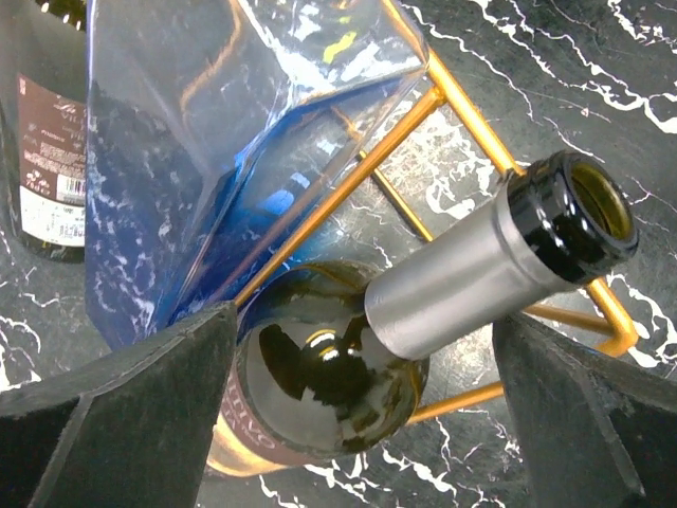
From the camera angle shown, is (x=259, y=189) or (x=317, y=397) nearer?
(x=259, y=189)

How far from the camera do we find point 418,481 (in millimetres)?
318

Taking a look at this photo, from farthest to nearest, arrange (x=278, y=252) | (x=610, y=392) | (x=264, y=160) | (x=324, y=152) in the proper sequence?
(x=278, y=252) → (x=324, y=152) → (x=264, y=160) → (x=610, y=392)

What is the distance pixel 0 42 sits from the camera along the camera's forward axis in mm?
183

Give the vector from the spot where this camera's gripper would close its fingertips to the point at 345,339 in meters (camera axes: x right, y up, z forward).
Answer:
(-0.006, -0.007, -0.006)

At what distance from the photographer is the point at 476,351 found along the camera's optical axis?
318 mm

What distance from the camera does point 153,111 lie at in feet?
0.368

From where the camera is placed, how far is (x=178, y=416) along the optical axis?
107 millimetres

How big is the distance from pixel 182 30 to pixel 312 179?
0.187 feet

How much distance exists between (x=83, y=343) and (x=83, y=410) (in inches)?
12.30

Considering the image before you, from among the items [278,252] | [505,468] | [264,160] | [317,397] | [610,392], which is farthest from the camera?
[505,468]

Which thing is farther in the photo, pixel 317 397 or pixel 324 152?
pixel 317 397

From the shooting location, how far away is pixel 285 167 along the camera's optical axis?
0.119 m

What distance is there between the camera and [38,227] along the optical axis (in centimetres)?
26.8

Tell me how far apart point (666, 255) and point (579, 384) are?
11.44 inches

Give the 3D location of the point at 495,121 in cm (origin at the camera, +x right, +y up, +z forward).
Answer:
(11.4, 9.6, 32.4)

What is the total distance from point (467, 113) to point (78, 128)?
0.546 feet

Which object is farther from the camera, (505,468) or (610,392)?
(505,468)

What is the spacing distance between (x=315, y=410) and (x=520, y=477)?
0.238 m

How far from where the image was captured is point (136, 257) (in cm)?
16.6

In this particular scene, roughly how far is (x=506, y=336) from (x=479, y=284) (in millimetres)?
40

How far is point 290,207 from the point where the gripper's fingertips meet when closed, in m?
0.043

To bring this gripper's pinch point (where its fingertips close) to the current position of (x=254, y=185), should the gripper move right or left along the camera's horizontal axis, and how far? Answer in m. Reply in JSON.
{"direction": "left", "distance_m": 0.029}

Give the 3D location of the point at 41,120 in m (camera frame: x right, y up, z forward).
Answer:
(-0.124, 0.056, 0.199)

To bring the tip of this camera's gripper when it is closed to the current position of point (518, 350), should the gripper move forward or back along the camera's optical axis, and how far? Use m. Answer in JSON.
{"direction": "back", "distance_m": 0.027}

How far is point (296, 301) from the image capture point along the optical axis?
156mm

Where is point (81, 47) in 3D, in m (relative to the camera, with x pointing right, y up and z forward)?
(-0.097, 0.078, 0.179)
